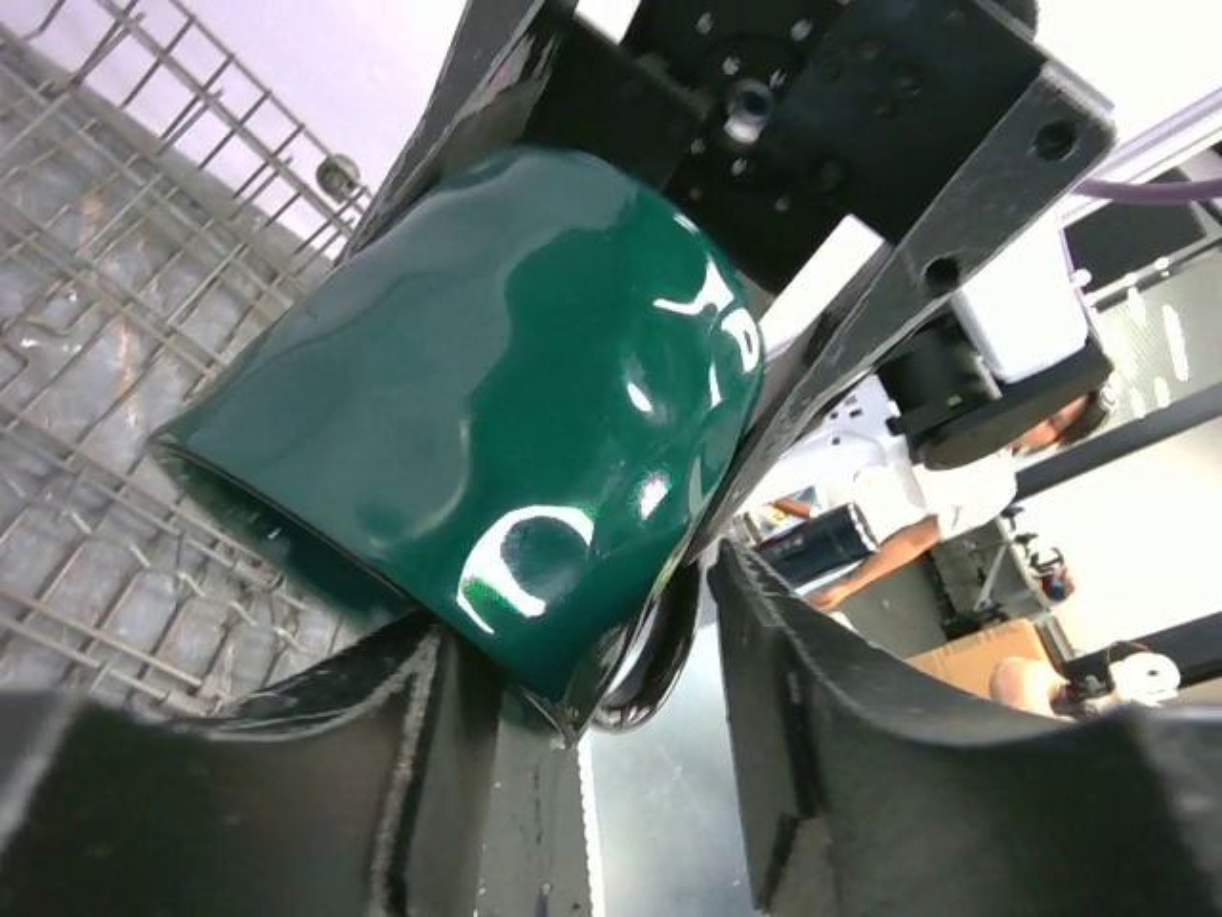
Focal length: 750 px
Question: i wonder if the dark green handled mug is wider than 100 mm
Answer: No.

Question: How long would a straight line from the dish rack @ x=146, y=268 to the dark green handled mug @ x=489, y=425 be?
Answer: 490 mm.

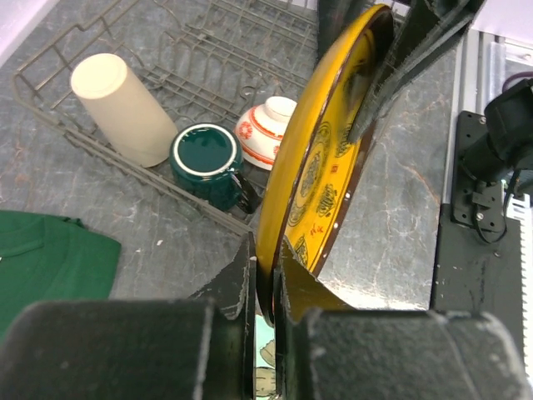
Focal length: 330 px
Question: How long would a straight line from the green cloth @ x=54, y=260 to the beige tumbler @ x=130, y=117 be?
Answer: 188 mm.

